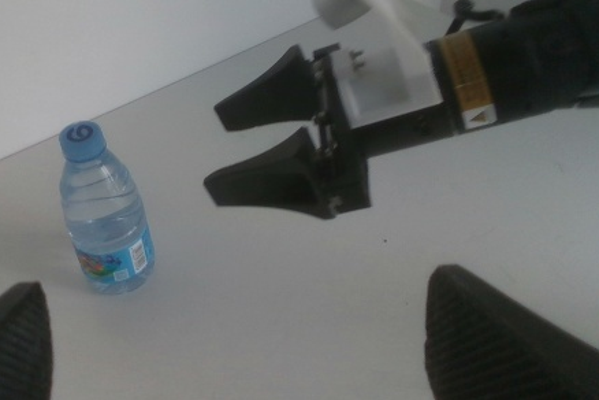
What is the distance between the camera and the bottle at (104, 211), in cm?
~48.5cm
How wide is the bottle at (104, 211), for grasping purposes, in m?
~0.062m
